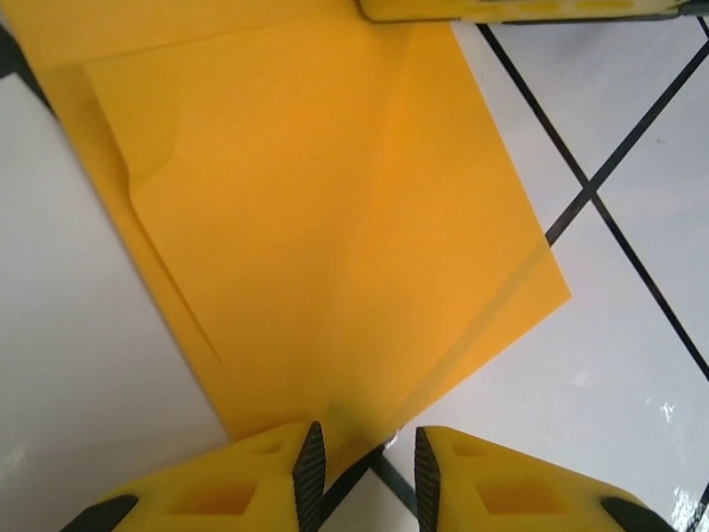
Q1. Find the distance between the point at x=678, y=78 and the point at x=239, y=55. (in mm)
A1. ~156 mm

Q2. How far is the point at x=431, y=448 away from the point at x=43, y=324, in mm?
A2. ~68 mm

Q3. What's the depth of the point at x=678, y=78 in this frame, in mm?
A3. ~165 mm

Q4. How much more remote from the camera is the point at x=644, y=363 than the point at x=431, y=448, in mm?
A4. ~62 mm

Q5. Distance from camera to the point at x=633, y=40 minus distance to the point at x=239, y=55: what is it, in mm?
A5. ~58 mm

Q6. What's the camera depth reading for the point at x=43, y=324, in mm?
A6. ~79 mm

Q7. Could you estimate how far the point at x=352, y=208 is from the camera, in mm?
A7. ~105 mm

